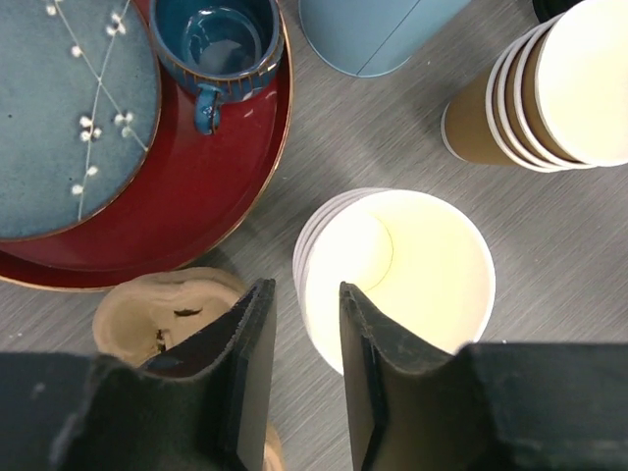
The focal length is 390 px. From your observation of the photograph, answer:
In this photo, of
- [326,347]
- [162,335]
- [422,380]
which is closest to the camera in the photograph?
[422,380]

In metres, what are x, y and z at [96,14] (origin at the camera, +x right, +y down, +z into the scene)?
(-0.151, -0.154, 0.263)

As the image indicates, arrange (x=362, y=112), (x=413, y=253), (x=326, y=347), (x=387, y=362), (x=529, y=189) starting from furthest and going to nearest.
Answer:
1. (x=529, y=189)
2. (x=362, y=112)
3. (x=413, y=253)
4. (x=326, y=347)
5. (x=387, y=362)

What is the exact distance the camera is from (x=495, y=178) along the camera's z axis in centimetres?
34.0

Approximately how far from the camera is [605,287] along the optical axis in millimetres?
368

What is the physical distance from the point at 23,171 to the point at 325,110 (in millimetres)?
228

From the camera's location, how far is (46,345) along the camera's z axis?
0.302m

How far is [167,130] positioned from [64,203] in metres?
0.089

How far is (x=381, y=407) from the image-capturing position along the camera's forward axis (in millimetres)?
58

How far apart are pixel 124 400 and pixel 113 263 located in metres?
0.299

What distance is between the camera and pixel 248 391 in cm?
8.0

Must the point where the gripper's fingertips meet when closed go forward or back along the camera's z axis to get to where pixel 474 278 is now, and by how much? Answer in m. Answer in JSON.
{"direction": "forward", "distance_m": 0.027}

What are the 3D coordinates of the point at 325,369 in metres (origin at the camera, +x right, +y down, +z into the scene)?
(0.009, 0.116, 0.338)

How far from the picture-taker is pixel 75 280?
28.4 cm

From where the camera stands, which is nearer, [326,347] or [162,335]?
[326,347]

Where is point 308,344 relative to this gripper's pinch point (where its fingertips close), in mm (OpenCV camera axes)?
(-2, 74, 183)

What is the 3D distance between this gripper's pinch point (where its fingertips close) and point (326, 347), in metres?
0.033

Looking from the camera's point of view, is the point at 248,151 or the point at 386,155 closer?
the point at 248,151

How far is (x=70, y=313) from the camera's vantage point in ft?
0.992

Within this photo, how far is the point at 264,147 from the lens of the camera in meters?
0.302

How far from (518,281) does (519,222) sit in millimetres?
55

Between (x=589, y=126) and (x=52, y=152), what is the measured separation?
0.343 meters

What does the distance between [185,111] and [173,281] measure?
13.4cm

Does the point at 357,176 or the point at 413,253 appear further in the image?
the point at 357,176

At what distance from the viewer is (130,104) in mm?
272

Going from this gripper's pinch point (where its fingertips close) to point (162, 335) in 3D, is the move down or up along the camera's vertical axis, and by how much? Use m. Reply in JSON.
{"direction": "down", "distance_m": 0.054}

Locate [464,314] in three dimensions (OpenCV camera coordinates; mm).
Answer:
(70, 36, 180)
